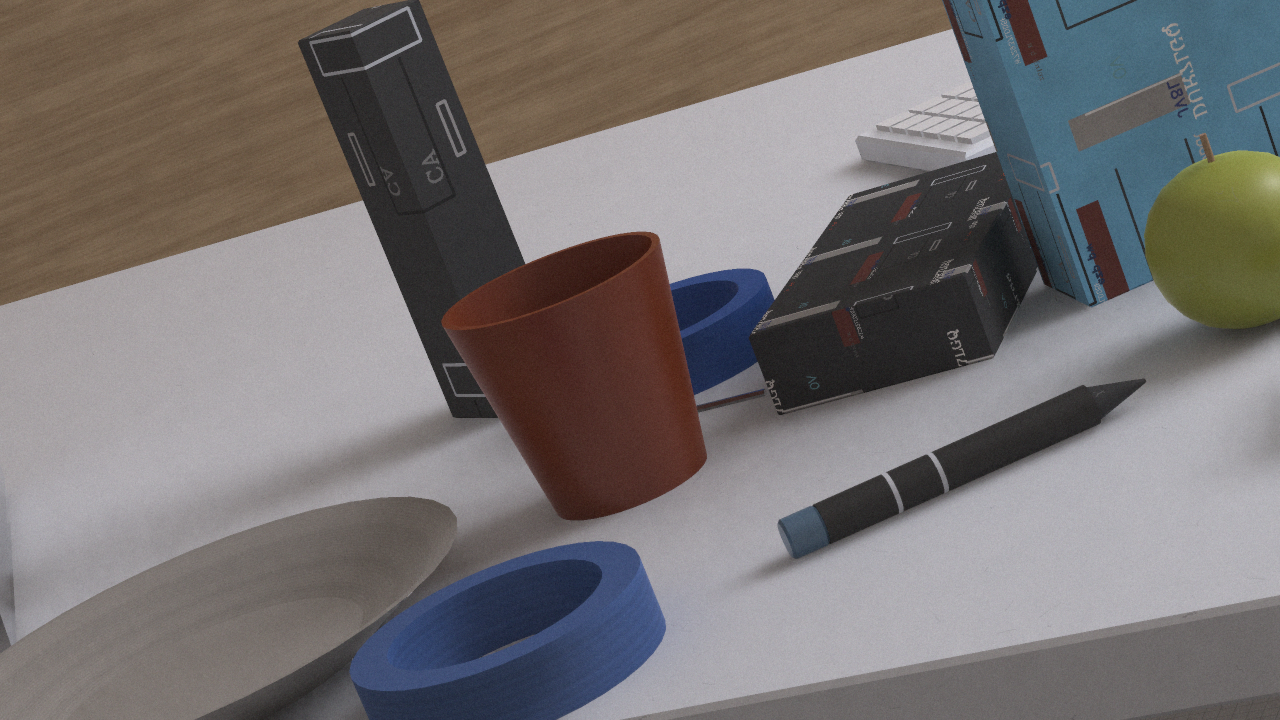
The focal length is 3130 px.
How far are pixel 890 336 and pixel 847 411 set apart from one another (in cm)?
3.3

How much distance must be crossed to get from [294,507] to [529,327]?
24.9 cm

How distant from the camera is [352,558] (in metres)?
1.196

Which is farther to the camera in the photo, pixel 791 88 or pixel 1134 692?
pixel 791 88

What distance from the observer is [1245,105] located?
1181 mm

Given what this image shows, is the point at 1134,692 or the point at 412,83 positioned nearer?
the point at 1134,692

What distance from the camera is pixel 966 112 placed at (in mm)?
1497

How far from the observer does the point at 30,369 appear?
1864 millimetres

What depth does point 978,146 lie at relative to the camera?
143.6 cm

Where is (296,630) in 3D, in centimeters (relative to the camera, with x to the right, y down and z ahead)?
(-12.8, 10.0, 116.1)

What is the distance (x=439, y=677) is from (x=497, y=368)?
187 millimetres

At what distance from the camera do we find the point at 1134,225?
118.1 centimetres

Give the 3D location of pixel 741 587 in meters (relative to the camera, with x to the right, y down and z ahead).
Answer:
(0.034, 0.075, 1.036)

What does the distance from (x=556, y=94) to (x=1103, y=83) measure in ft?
9.584

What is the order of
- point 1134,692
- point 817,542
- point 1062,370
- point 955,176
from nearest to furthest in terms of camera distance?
point 1134,692 → point 817,542 → point 1062,370 → point 955,176

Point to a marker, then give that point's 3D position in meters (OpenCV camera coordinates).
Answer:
(950,466), at (0.103, 0.035, 1.041)

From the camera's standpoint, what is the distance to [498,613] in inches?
41.99

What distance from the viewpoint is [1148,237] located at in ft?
3.562
